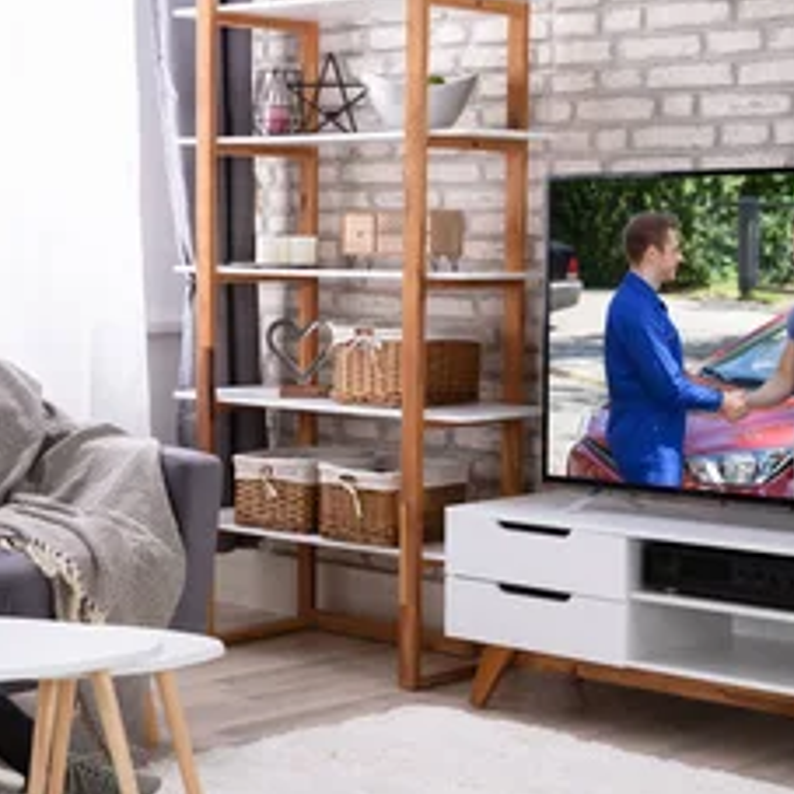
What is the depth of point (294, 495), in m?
5.027
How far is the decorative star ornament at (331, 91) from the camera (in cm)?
517.6
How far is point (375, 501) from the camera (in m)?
4.840
